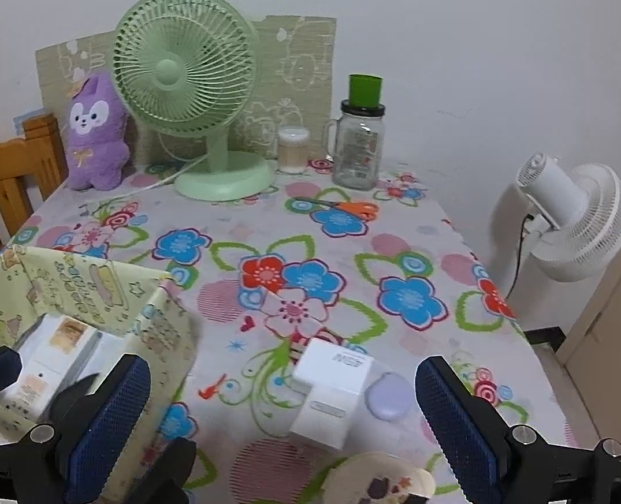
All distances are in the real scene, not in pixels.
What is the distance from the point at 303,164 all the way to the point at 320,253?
0.247 metres

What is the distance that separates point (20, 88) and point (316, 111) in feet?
2.080

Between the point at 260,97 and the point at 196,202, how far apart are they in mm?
245

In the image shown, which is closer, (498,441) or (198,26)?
(498,441)

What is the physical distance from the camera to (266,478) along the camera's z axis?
0.214 meters

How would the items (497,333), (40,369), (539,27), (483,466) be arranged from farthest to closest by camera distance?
(539,27)
(497,333)
(40,369)
(483,466)

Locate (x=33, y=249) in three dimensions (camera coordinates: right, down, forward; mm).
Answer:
(-254, -5, 255)

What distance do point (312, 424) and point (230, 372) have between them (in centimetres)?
9.4

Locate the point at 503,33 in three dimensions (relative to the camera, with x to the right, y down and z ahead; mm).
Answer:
(408, -451, 553)

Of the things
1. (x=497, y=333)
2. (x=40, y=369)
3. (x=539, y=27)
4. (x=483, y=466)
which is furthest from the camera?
(x=539, y=27)

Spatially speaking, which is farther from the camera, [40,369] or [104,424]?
[40,369]

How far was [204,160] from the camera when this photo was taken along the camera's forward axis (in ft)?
1.979

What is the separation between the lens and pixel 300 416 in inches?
9.24

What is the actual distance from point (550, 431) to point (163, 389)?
336 millimetres

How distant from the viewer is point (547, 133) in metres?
0.688

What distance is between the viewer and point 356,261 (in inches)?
16.74

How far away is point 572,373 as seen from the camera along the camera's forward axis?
1.070 meters

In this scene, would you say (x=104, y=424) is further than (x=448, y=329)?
No

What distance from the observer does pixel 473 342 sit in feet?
1.075

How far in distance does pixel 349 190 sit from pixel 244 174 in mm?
175

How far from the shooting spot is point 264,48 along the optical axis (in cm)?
55.9

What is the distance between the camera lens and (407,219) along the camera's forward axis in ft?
1.692

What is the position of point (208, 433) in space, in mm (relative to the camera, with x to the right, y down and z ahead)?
(-76, 139, 240)
